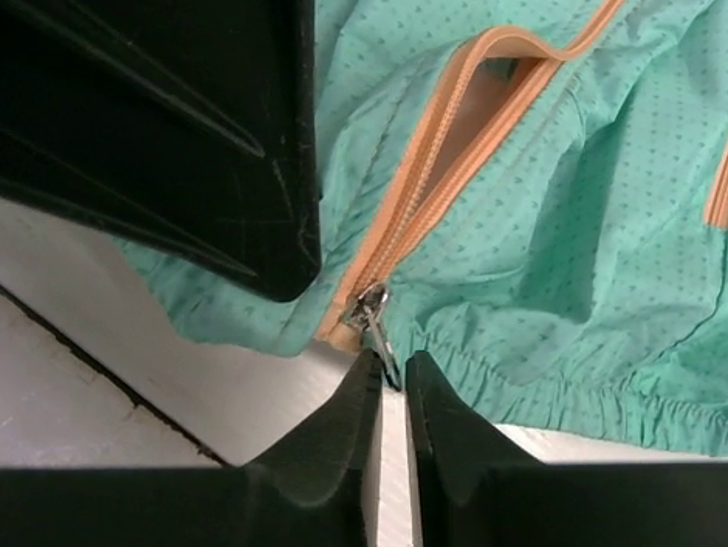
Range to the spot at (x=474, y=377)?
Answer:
Approximately 20.6 cm.
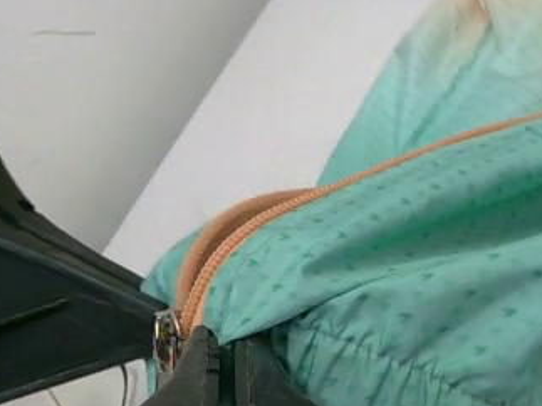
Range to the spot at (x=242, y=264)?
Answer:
Approximately 15.4 cm.
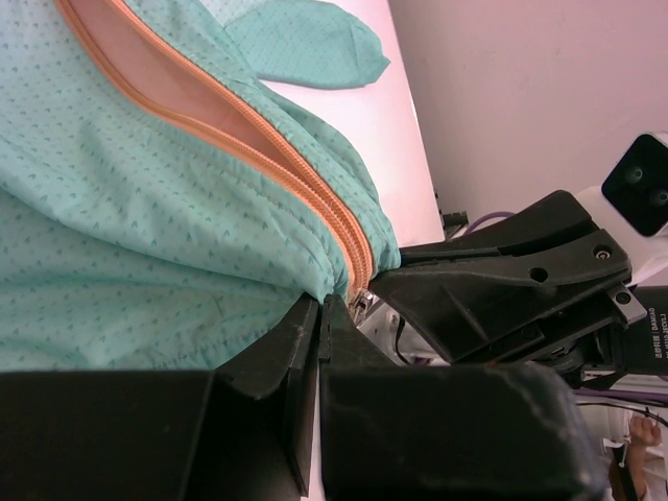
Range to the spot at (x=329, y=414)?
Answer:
Approximately 3.2 cm.
